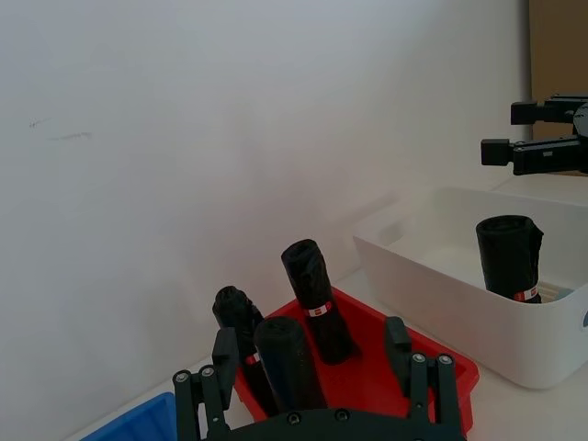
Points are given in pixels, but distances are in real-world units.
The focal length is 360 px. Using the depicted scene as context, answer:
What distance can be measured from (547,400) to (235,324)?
1.000ft

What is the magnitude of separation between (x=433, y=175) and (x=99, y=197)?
0.572m

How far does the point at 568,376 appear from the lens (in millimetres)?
338

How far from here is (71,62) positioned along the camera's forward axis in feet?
1.312

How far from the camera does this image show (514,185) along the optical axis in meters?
0.777

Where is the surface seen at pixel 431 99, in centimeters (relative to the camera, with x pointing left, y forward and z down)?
(-24.9, 66.1, -21.2)

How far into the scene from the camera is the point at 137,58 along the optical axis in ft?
1.413

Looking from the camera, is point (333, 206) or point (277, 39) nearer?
point (277, 39)

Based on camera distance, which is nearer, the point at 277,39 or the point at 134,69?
the point at 134,69

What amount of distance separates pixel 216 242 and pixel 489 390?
37.3cm

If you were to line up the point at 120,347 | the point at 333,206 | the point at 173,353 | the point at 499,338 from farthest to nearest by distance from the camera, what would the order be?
the point at 333,206, the point at 173,353, the point at 120,347, the point at 499,338

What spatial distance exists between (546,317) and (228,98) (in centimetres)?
43.2

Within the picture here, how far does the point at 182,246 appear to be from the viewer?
0.495 metres

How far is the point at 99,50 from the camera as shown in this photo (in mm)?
411

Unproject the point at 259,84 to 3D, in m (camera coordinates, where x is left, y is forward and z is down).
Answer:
(0.051, 0.508, -0.184)

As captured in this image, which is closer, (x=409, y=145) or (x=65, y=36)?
(x=65, y=36)

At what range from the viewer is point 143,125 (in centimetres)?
44.7

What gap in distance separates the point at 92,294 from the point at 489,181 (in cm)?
77.2

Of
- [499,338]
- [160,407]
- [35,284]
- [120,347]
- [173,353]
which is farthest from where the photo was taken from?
[173,353]

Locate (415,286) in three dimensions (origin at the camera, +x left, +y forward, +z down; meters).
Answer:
(-0.144, 0.433, 0.085)

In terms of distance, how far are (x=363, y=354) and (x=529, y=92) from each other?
0.711 m

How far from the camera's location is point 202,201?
1.635ft

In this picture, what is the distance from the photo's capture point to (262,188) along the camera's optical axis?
53.8 cm
